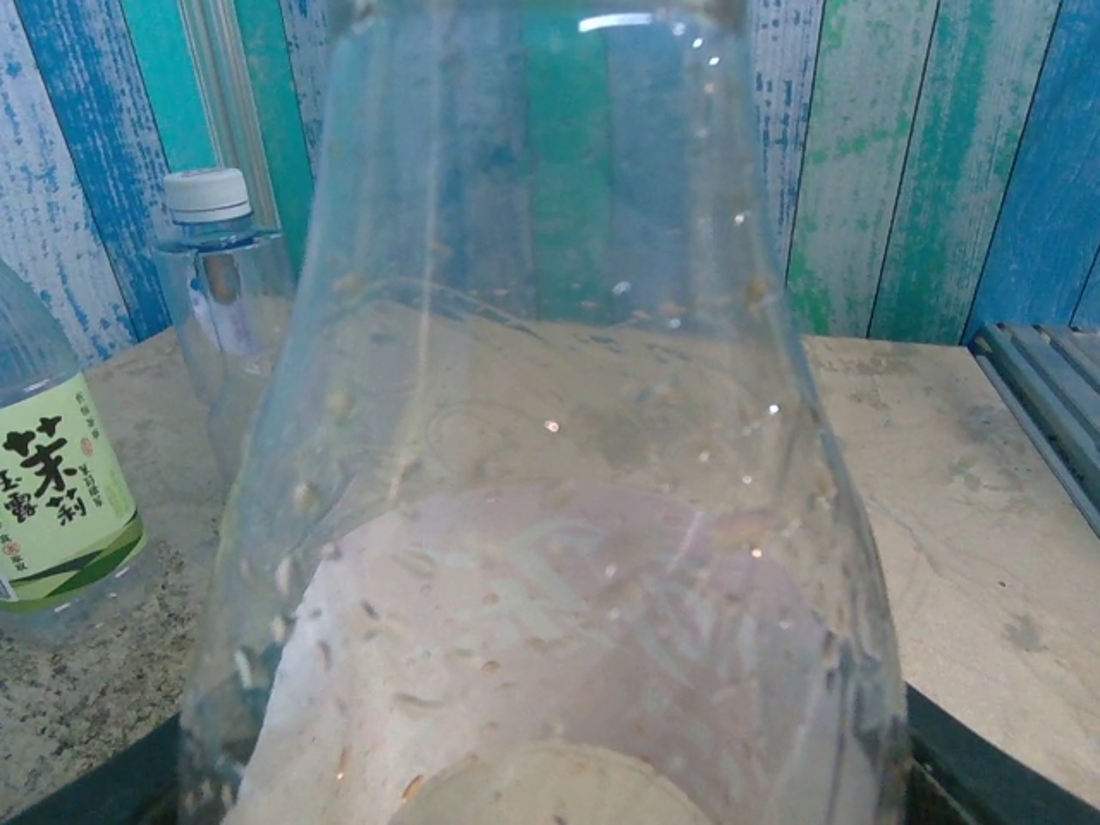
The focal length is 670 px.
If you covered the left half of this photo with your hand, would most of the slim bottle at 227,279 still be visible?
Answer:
No
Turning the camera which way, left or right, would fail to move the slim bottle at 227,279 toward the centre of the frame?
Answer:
Right
